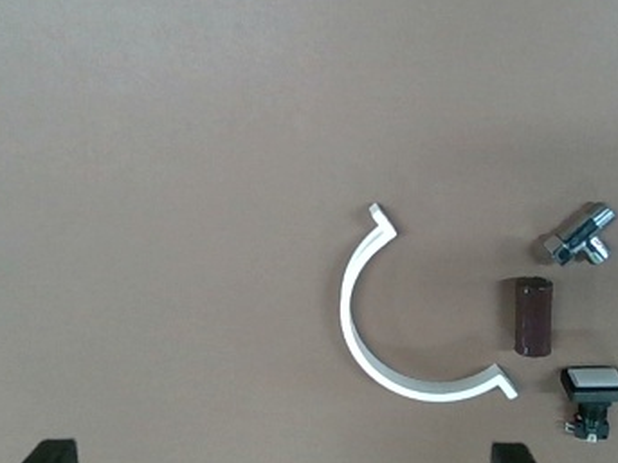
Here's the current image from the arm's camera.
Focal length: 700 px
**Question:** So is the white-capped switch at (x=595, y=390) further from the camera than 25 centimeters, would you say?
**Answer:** Yes

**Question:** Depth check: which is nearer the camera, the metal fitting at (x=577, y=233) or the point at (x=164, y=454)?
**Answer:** The metal fitting at (x=577, y=233)

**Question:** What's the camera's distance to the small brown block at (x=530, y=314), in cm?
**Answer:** 56.5 centimeters

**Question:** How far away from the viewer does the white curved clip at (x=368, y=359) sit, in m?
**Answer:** 0.589 meters

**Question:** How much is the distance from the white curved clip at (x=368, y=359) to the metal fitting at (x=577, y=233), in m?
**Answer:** 0.199 meters

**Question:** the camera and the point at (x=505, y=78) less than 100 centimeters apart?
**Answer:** Yes

